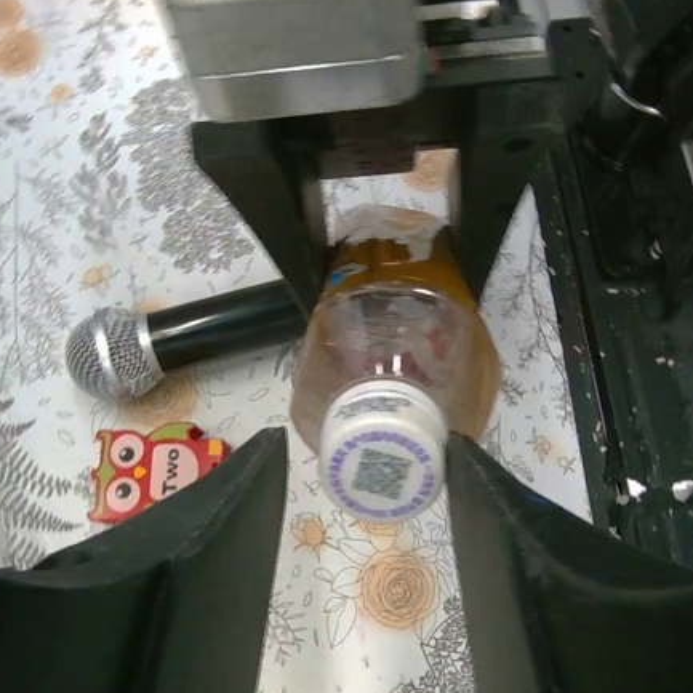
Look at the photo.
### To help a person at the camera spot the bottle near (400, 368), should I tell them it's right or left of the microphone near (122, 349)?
right

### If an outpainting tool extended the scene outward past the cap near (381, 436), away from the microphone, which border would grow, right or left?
right

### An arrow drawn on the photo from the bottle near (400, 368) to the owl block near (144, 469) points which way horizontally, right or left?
left

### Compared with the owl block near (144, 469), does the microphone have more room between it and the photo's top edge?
no

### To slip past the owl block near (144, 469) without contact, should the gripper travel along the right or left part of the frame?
right

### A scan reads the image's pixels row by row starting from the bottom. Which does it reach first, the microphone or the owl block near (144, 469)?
the owl block

